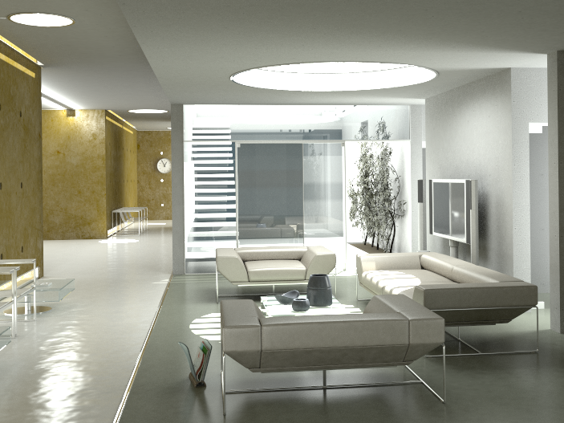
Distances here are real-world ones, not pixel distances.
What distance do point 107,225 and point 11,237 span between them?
8872 mm

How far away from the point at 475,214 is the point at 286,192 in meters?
4.03

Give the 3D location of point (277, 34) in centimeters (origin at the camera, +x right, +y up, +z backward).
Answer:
(-3, 146, -579)

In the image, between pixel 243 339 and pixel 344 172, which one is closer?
pixel 243 339

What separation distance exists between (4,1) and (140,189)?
19.3 metres

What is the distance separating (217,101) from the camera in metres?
10.9

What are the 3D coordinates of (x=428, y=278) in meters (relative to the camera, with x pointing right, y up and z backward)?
(1.55, -0.71, -7.56)

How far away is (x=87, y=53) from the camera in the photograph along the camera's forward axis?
32.9 feet

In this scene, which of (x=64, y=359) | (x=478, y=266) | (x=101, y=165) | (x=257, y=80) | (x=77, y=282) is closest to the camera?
(x=64, y=359)

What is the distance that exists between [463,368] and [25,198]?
7.06 meters

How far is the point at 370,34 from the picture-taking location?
585 centimetres

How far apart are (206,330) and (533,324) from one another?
10.8 ft

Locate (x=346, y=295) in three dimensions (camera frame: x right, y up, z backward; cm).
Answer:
(82, -107, -913)

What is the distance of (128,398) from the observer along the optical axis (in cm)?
504

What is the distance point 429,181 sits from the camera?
9.96 meters

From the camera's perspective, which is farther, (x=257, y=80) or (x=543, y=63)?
(x=257, y=80)

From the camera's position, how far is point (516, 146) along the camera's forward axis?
7.74m

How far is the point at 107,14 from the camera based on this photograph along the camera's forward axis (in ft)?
25.1

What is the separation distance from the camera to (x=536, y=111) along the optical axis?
7744mm

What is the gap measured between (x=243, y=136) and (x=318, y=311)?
495 centimetres

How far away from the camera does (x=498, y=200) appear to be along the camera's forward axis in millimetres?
8147

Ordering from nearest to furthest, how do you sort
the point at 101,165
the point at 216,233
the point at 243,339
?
the point at 243,339, the point at 216,233, the point at 101,165

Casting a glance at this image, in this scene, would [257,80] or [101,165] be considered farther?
[101,165]
